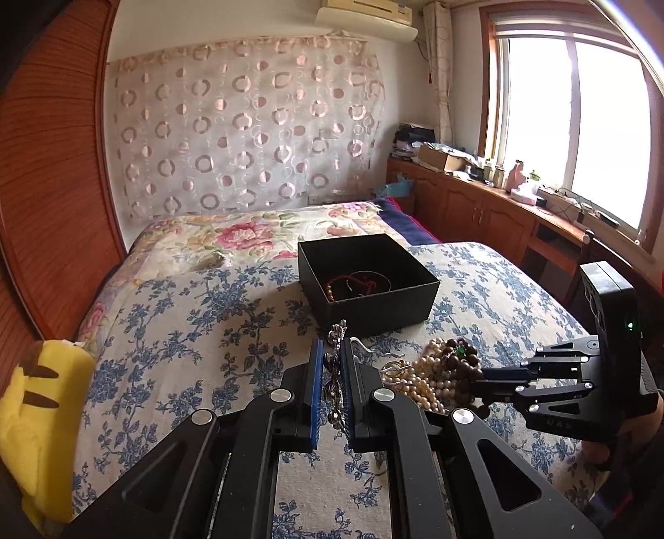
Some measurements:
(1) Distance, the point at (332, 493) to the point at (316, 127), in inches? Round it.
Solution: 86 inches
(2) Give me the depth of the point at (332, 493). Give it in inches. Round it.
Solution: 5 inches
(3) Could you figure out which of the point at (297, 399) and the point at (392, 378) is farther away?
Solution: The point at (392, 378)
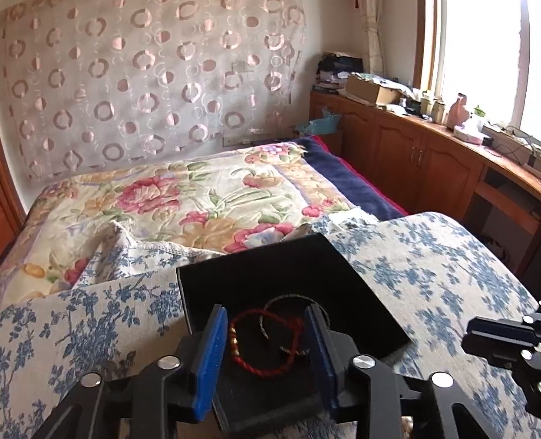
(4) Distance, the point at (455, 58) to the point at (52, 198), in inches? Round it.
Solution: 99 inches
(5) Give me the depth of the point at (52, 198). Give it in inches. Round it.
Solution: 35 inches
(6) Could you figure out which of the point at (455, 58) and the point at (43, 269) is farther away?
Solution: The point at (455, 58)
